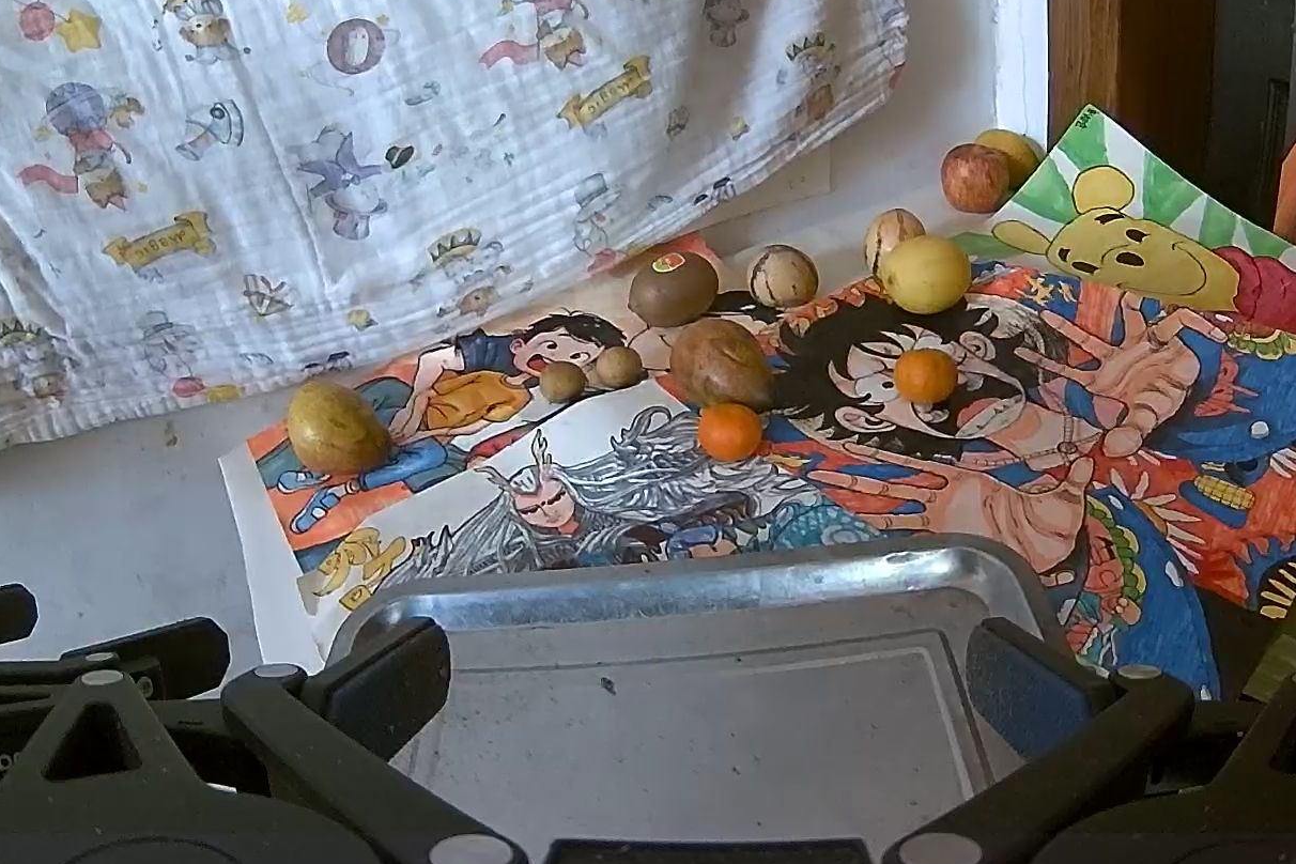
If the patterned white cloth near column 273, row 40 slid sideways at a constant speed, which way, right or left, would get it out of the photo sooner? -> Left.
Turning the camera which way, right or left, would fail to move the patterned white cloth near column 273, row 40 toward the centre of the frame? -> Right.
